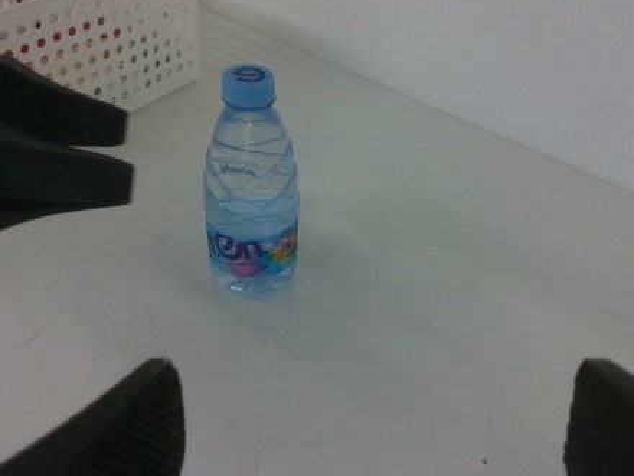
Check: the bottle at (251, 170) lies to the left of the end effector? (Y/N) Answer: Y.
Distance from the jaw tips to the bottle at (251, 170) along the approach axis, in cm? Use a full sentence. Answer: For the fingertips to be even with the bottle at (251, 170), the arm must advance 28.5 cm.
